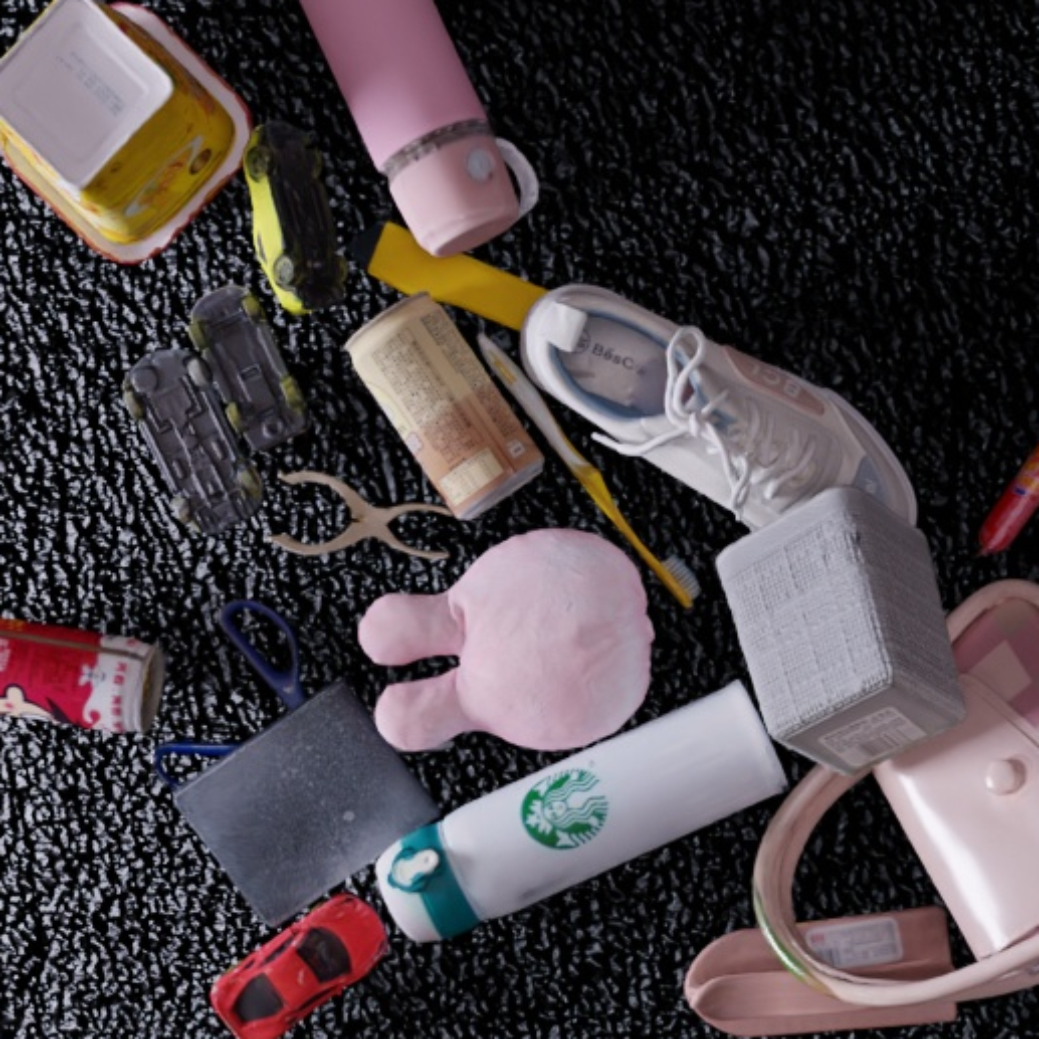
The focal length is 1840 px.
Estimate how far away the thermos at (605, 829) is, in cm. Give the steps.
Edges: (385, 907), (769, 736)
Physical span across the view ≈ 22.9 cm
Span in pixels = √((769 − 385)² + (907 − 736)²) = 420 px
Depth = focal length × physical span / span in pixels = 1840 × 22.9 / 420 = 100.3 cm
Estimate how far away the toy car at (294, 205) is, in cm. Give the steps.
Edges: (266, 121), (314, 312)
Physical span across the view ≈ 10.7 cm
Span in pixels = √((314 − 266)² + (312 − 121)²) = 197 px
Depth = focal length × physical span / span in pixels = 1840 × 10.7 / 197 = 99.9 cm
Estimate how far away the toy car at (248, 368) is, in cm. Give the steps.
Edges: (212, 291), (282, 443)
Physical span across the view ≈ 9.3 cm
Span in pixels = √((282 − 212)² + (443 − 291)²) = 167 px
Depth = focal length × physical span / span in pixels = 1840 × 9.3 / 167 = 102.5 cm
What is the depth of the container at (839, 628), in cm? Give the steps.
Edges: (806, 500), (885, 758)
Physical span across the view ≈ 14.0 cm
Span in pixels = √((885 − 806)² + (758 − 500)²) = 270 px
Depth = focal length × physical span / span in pixels = 1840 × 14.0 / 270 = 95.4 cm
